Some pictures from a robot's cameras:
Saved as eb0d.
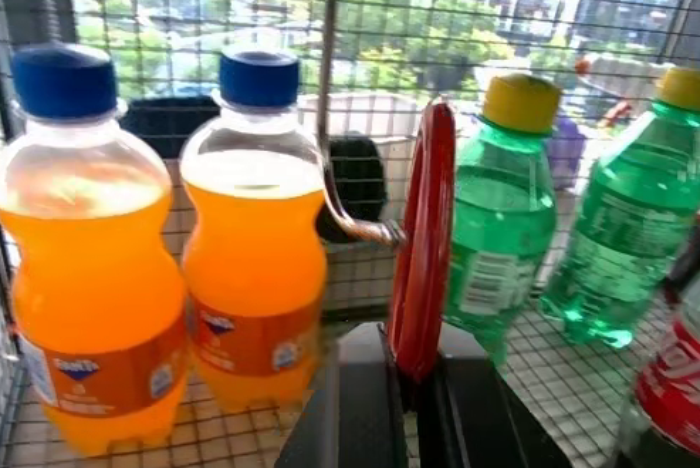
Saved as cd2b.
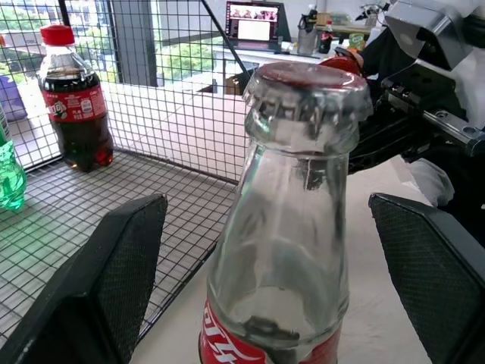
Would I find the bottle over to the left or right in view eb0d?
right
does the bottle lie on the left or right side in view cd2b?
left
